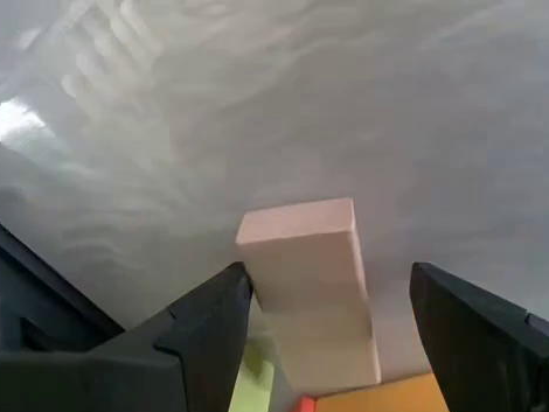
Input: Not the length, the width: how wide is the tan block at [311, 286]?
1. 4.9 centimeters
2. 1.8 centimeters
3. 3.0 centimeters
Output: 3.
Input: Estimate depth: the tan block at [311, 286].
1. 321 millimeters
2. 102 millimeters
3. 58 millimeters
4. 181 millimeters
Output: 2.
